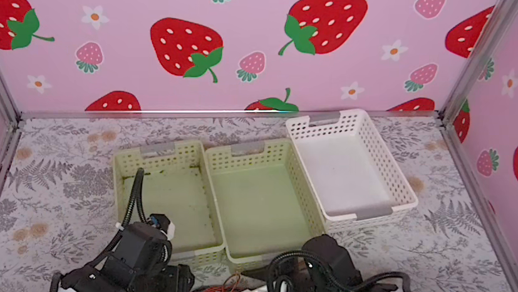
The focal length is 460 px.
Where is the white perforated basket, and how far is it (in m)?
(345, 170), 1.128 m
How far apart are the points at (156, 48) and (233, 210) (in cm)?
43.8
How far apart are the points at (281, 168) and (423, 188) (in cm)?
33.8
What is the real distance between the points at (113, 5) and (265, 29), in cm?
35.6
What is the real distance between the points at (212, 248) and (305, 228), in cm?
23.7
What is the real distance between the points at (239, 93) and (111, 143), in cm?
36.2
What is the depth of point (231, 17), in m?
1.047
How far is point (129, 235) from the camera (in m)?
0.654
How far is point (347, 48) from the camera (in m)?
1.118
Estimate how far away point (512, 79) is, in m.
1.021
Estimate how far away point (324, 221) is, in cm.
94.0
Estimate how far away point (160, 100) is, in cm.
124.7
